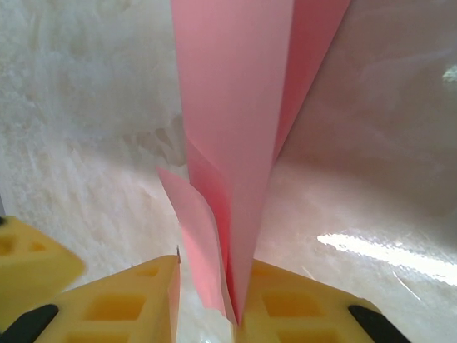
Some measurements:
gripper advance needed to reach the salmon-pink paper sheet at <258, 9> (mm): 48
in-plane offset from the gripper's centerline to the salmon-pink paper sheet at <258, 9> (mm; use signs: + is right and up): (18, 66)
